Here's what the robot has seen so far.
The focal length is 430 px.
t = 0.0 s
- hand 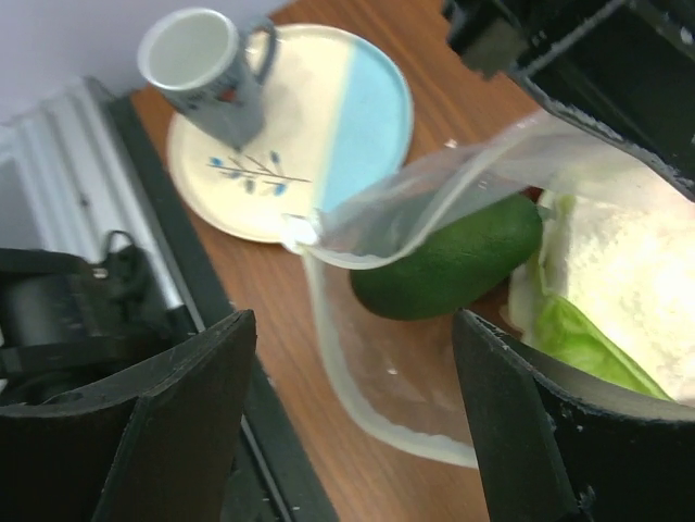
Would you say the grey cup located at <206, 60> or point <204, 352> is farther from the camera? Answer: The grey cup located at <206, 60>.
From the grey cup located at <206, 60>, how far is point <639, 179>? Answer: Approximately 27.6cm.
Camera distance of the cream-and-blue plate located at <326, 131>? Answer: Approximately 35.7cm.
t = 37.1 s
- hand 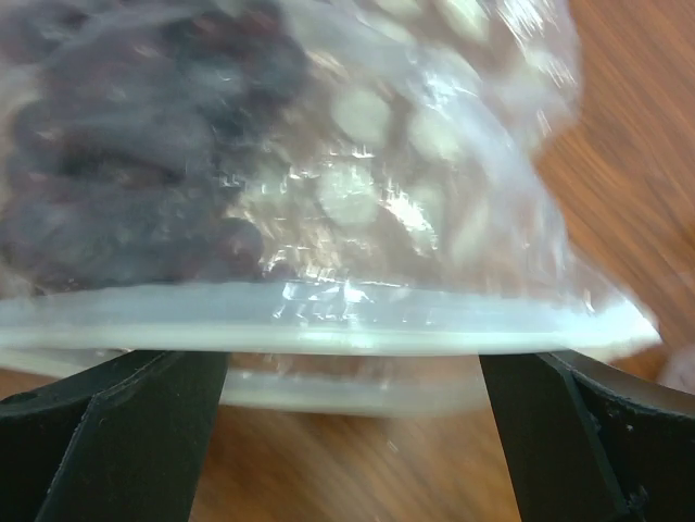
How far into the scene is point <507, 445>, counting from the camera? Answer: Approximately 12.1cm.
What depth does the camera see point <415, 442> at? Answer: Approximately 18.7cm.
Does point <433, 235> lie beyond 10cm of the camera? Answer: Yes.
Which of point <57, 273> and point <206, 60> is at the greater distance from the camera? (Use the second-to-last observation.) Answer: Point <206, 60>.
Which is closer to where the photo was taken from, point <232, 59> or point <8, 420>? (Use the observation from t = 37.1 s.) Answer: Point <8, 420>.
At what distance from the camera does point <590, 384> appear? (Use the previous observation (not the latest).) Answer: Approximately 8.2cm.
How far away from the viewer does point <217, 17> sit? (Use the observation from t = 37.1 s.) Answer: Approximately 18.9cm.
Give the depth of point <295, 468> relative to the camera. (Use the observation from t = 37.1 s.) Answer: Approximately 17.1cm.
